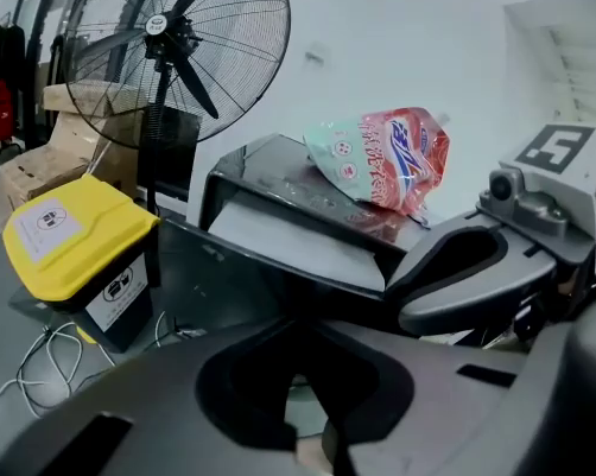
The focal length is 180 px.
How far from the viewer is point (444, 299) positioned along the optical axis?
0.082 metres

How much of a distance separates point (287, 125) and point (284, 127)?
2.0cm

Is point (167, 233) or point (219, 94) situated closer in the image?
point (167, 233)

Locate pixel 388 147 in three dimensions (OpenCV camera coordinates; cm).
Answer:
(13.5, -13.2, 23.1)

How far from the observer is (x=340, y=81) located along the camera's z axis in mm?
628

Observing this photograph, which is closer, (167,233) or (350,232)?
(167,233)

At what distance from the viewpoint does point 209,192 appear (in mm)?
152

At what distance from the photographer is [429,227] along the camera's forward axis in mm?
324

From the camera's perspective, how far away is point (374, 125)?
0.769 ft

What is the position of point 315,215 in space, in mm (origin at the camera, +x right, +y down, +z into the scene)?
(15, -20, 158)

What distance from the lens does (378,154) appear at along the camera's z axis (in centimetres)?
22.7

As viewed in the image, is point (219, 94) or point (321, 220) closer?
point (321, 220)

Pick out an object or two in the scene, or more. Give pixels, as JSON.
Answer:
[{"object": "big standing fan", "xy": [178, 33]}]

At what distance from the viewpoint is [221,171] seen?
0.477ft

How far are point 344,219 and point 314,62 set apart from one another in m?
0.847

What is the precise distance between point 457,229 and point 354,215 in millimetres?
100

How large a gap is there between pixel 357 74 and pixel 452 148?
69.7cm

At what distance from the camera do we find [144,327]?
0.610m
